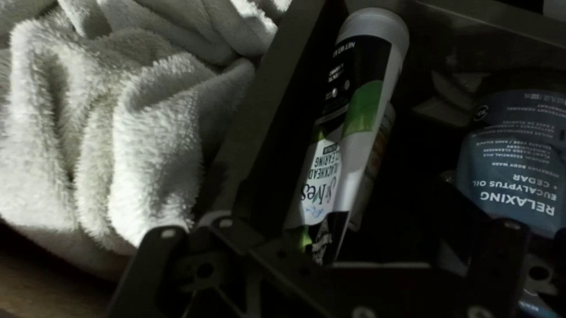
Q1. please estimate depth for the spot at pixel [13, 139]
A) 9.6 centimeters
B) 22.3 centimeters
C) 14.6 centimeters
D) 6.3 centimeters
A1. C

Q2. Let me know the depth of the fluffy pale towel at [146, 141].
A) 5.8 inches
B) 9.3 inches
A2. A

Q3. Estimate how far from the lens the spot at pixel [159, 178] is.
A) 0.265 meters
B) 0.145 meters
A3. B

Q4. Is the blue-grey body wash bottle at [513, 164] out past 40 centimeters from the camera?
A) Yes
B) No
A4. B

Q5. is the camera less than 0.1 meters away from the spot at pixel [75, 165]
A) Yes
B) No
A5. B

